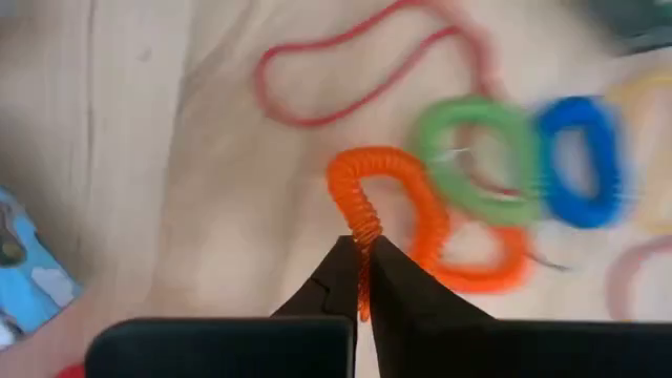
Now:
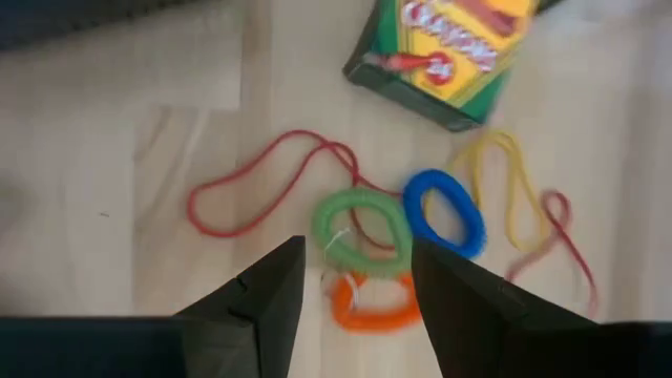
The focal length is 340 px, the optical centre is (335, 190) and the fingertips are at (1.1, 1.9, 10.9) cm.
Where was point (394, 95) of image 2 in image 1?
out of view
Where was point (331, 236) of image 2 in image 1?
[437, 154]
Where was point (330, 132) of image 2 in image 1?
[463, 12]
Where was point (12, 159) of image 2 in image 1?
out of view
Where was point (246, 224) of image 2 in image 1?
[329, 113]
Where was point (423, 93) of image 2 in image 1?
out of view
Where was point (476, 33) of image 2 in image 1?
out of view
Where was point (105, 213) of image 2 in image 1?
[147, 56]
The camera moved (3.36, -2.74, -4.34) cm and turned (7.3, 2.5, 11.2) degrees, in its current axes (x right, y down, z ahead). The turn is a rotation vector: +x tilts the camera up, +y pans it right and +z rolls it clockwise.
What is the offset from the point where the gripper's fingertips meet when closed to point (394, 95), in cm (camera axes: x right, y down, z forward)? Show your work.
Match in image 1: out of view, so can't triangulate
Estimated depth: about 17.7 cm
Right of the camera = (x - centre x) * depth / focal length = (394 - 335) * 17.7 / 340 = 3.1 cm
Down from the camera = (y - centre y) * depth / focal length = (95 - 190) * 17.7 / 340 = -4.9 cm
Offset = (right, down, depth) - fingertips = (3.1, -4.9, 17.7) - (1.1, 1.9, 10.9) = (2.0, -6.8, 6.8) cm
Would the fingertips close on that exact spot? no
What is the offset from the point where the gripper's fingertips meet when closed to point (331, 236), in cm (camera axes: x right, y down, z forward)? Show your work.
Match in image 1: (437, 154)
Lens distortion: small
Corrected for the turn = (437, 154) rotated by (-7.3, -2.5, -11.2) degrees = (416, 180)
Shift in x = 416 - 331 = 85 px
Pixels from centre = 416 - 335 = 81 px
Depth = (focal length * move right - pixels from centre * move ahead) / shift = (340 * 3.36 - 81 * (-4.34)) / 85 = (1142.4 - (-351.54)) / 85 = 1493.94 / 85 = 17.6 cm
Right of the camera = (x - centre x) * depth / focal length = (331 - 335) * 17.6 / 340 = -0.2 cm
Down from the camera = (y - centre y) * depth / focal length = (236 - 190) * 17.6 / 340 = 2.4 cm
Offset = (right, down, depth) - fingertips = (-0.2, 2.4, 17.6) - (1.1, 1.9, 10.9) = (-1.3, 0.5, 6.7) cm
Would the fingertips close on that exact spot? no
